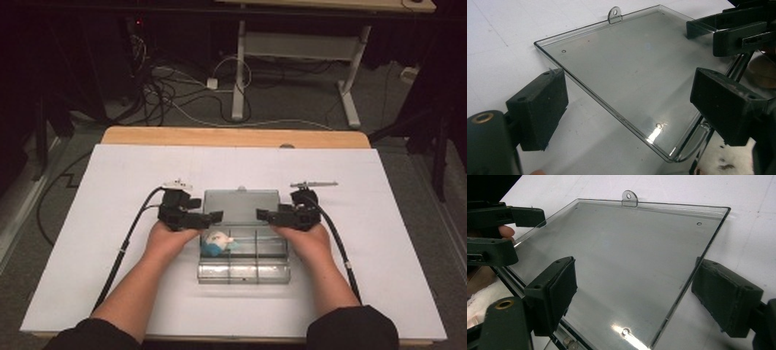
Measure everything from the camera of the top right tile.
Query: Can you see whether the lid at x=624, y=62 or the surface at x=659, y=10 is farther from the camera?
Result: surface at x=659, y=10
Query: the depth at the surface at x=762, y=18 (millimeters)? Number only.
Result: 171
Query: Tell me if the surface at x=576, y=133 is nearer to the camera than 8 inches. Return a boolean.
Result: True
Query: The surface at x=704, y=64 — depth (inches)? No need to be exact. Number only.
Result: 8
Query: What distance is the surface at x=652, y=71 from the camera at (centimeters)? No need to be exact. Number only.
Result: 16
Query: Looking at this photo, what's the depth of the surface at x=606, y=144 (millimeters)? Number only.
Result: 107
